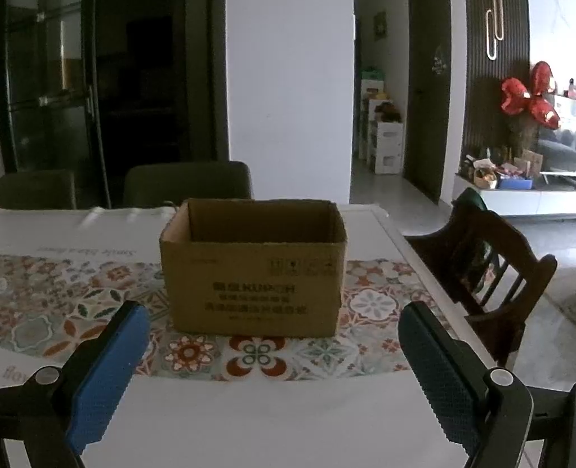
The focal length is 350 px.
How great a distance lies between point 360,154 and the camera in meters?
4.067

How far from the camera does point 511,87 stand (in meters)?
2.104

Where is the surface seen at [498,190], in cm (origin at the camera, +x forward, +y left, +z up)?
(216.3, -151.8, 28.5)

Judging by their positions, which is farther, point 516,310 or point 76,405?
point 516,310

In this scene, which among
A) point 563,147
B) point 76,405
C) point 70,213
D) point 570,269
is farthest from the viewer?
point 563,147

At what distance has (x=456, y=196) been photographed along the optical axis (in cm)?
252.4

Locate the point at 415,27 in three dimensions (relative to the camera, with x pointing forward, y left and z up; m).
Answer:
(2.972, -1.354, 2.104)

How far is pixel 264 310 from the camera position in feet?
1.465

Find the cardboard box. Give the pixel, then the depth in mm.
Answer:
(253, 268), 416 mm

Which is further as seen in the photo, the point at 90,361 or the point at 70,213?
the point at 70,213

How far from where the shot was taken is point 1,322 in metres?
0.430

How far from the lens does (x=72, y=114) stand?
5.159 feet

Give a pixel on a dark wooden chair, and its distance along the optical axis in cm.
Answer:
[486,268], 68.6 cm

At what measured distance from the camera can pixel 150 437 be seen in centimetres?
31.0

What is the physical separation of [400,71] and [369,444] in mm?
3950

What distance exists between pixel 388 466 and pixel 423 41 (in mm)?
3566

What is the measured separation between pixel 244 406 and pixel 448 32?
308.2 centimetres

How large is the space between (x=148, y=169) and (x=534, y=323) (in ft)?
6.176

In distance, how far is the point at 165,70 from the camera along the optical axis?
5.163ft
